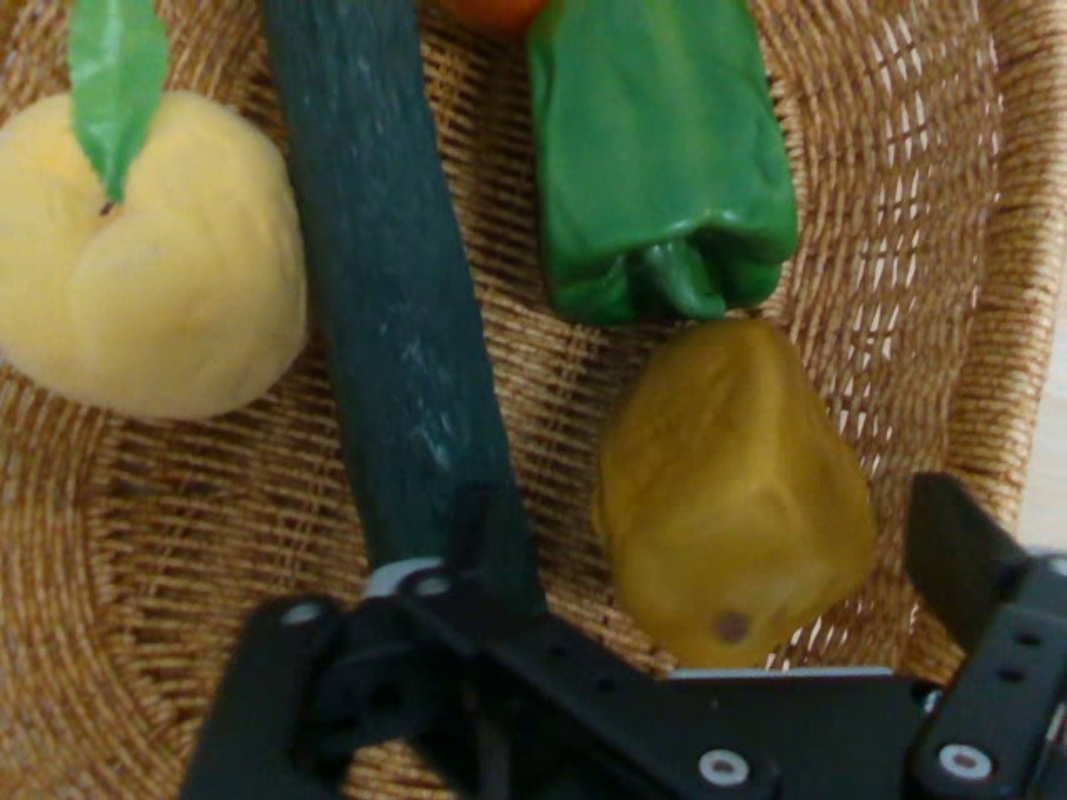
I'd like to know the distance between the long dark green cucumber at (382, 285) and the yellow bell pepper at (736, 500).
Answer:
3.6 inches
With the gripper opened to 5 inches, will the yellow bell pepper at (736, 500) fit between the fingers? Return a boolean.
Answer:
true
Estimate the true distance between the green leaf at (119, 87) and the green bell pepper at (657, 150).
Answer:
4.8 inches
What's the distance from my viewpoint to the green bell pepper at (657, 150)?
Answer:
9.5 inches
